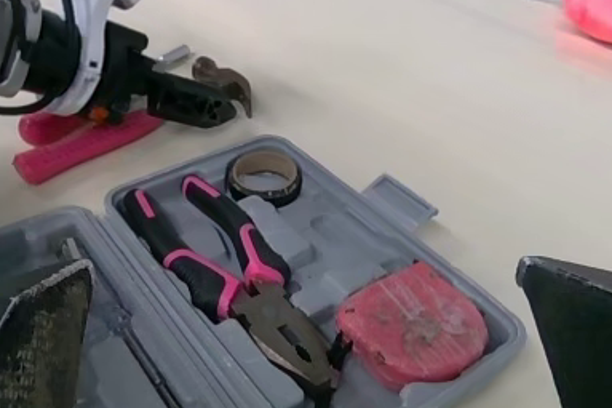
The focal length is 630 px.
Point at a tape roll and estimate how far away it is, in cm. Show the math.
Position in the image: (254, 162)
Opposite edges: (227, 169), (300, 183)
Apparent span = √((300 - 227)² + (183 - 169)²) = 74 px
Physical span ≈ 4.2 cm
Depth = focal length · physical span / apparent span = 630 · 4.2 / 74 = 35.8 cm
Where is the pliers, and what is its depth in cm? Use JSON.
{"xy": [254, 298], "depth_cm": 27.9}
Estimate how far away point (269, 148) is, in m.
0.370
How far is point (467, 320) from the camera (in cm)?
26.7
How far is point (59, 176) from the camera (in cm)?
38.2
